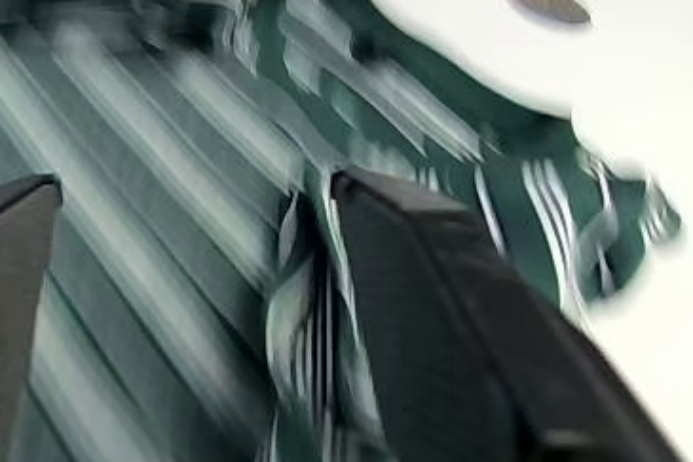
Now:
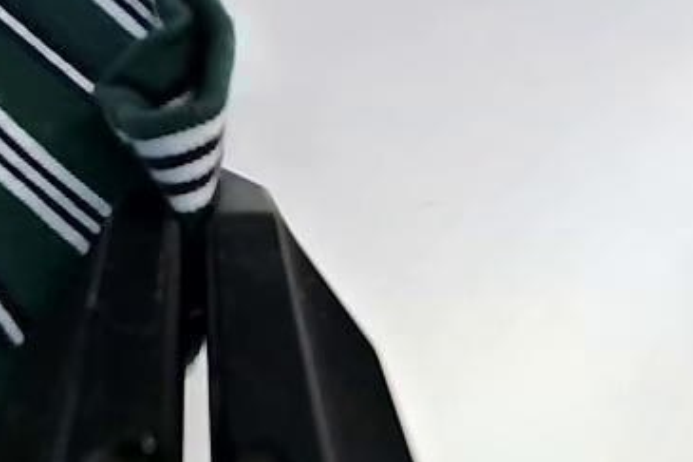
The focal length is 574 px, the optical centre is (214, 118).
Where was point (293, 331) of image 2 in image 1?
on the gripper
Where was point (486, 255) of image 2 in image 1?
out of view
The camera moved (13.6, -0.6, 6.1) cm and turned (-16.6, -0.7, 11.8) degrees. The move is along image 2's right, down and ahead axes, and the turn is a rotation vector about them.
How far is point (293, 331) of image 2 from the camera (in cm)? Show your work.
In image 1: it moves with the camera, so can't triangulate
Depth by eye ≈ 6.0 cm
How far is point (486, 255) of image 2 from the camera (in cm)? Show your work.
In image 1: out of view, so can't triangulate
Depth by eye ≈ 12.7 cm
